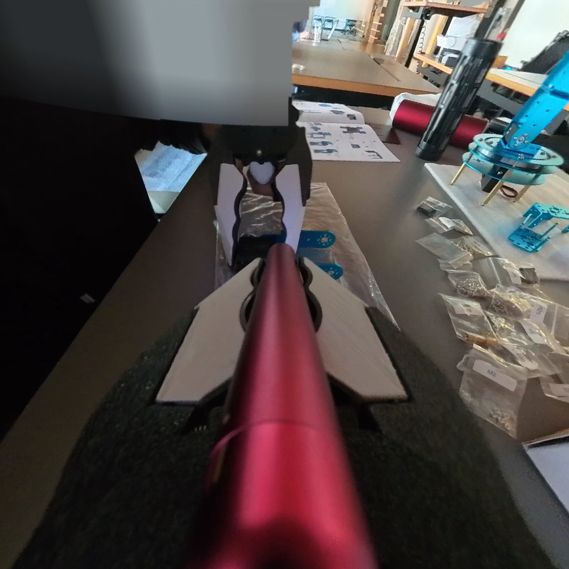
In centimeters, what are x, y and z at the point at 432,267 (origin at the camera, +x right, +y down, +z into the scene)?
(17.9, -2.1, 28.8)

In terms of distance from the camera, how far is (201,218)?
0.317m

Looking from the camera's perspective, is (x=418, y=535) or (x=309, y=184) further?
(x=309, y=184)

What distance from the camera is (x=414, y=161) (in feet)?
1.646

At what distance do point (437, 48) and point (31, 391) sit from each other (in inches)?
175.17

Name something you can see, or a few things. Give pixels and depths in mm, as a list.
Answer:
- red electric screwdriver [277,385]: 51 mm

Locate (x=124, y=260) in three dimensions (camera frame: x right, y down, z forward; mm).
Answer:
(-204, -30, 303)

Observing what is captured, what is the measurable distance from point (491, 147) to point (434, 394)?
18.34 inches

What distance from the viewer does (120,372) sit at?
0.600 feet

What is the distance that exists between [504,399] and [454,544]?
21.6 centimetres

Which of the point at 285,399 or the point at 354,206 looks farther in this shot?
the point at 354,206

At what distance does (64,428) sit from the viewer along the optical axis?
0.157m

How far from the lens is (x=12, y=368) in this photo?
0.660 feet

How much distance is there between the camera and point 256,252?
0.255 metres

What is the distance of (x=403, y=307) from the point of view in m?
0.245

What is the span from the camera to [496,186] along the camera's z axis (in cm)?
36.7

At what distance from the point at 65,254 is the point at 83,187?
7.0 cm

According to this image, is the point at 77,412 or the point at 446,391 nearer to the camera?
the point at 446,391
